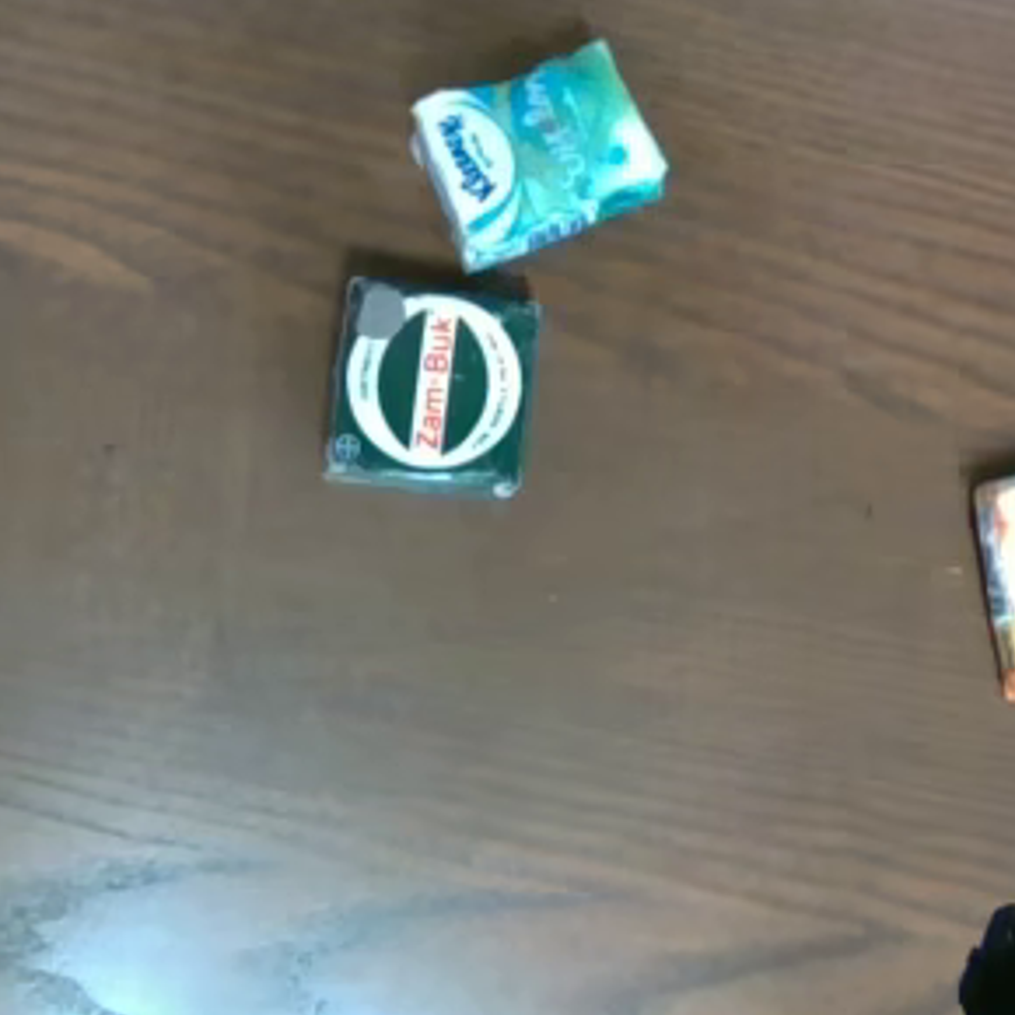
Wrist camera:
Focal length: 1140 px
A gripper closing on the mint wipes pack located at x=533, y=148 needs an opening of about 69 mm.
From the viewpoint of this photo, the mint wipes pack located at x=533, y=148 is 357 mm away.
